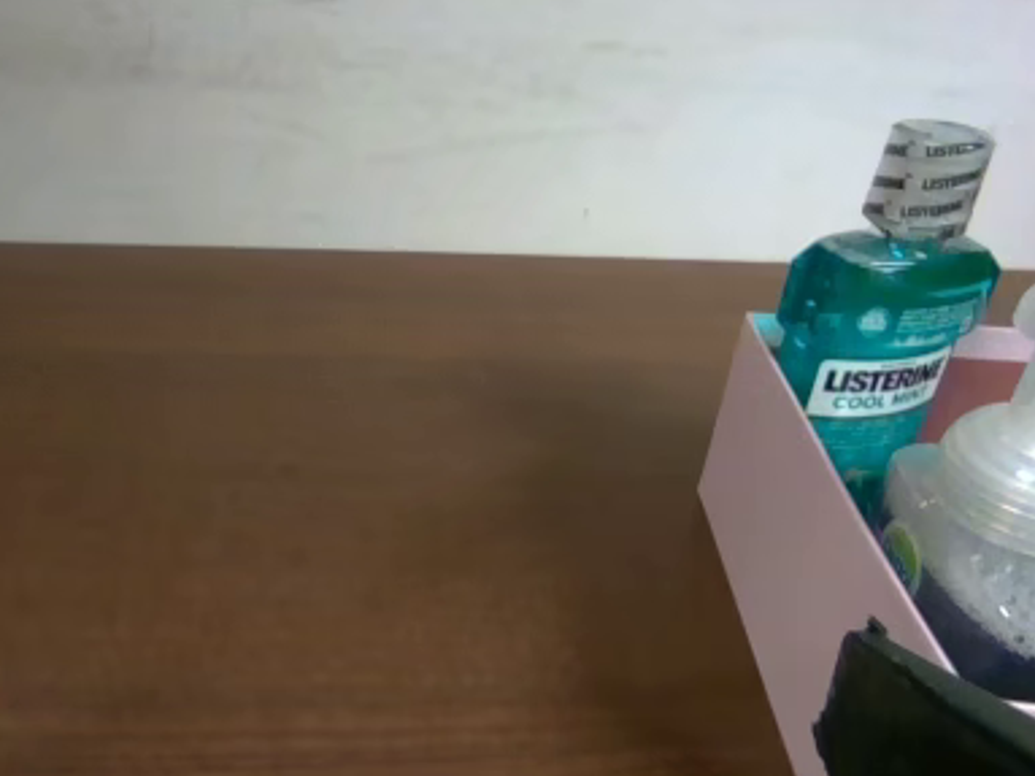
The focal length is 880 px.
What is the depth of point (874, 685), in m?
0.086
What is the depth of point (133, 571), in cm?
35.1
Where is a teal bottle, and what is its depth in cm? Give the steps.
Pixel: (890, 287)
Endpoints: (799, 258), (951, 339)
Apparent size = √((951 − 799)² + (339 − 258)²) = 172 px
Physical size ≈ 6.2 cm
Distance = focal length × physical size ÷ apparent size = 880 × 6.2 ÷ 172 = 31.7 cm
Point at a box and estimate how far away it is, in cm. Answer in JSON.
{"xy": [814, 579], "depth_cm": 27.9}
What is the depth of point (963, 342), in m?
0.361
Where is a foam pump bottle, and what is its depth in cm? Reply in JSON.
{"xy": [1012, 496], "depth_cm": 21.6}
